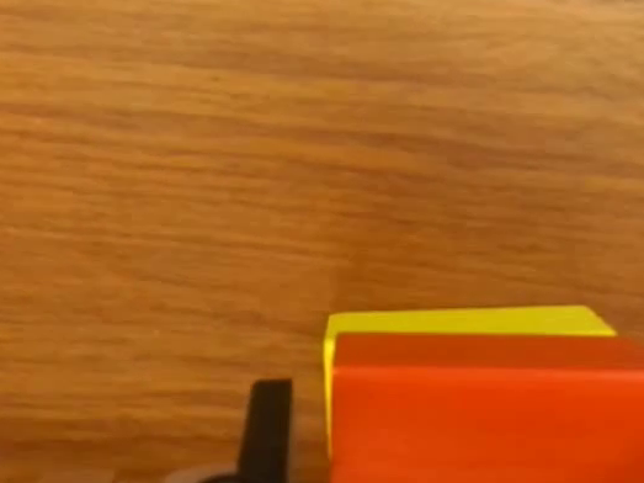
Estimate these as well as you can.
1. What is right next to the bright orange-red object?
A yellow object is right next to it, peeking out from behind its edge.
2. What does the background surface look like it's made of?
Wood, with a visible grain
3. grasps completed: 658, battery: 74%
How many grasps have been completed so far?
658 grasps have been completed so far.
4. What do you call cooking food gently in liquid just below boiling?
Simmering
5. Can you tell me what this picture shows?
A blurry close-up of a wood-grain surface with an orange-red block-like object in front of a yellow one at the lower right, and a dark narrow piece near the bottom.
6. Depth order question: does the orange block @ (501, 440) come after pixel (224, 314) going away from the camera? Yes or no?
No
